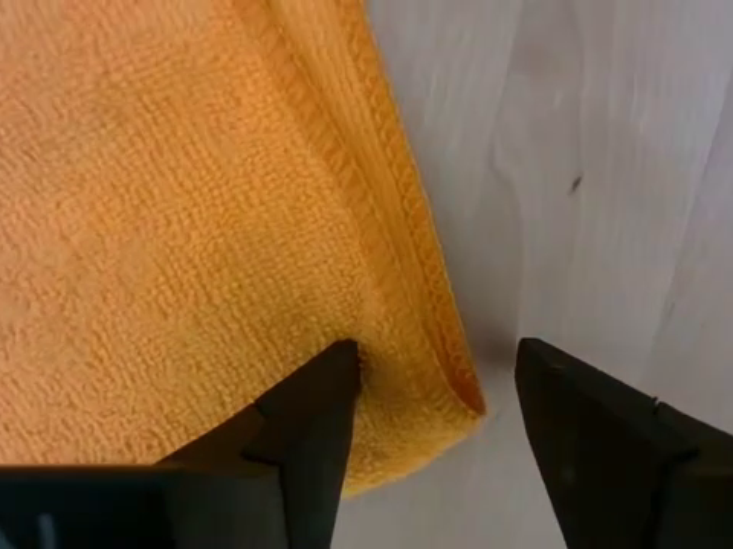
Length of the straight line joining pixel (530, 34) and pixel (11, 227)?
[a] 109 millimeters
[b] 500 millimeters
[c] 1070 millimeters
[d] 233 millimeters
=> [a] 109 millimeters
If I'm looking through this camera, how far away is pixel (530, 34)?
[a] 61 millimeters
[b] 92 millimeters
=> [b] 92 millimeters
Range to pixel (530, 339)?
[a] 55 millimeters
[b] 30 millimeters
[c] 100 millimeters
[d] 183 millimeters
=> [c] 100 millimeters
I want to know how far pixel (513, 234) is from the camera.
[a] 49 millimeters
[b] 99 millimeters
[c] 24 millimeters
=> [b] 99 millimeters
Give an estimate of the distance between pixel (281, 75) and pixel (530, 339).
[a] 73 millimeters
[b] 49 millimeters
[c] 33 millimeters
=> [a] 73 millimeters
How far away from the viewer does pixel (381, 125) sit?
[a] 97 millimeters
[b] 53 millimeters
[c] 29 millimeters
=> [a] 97 millimeters
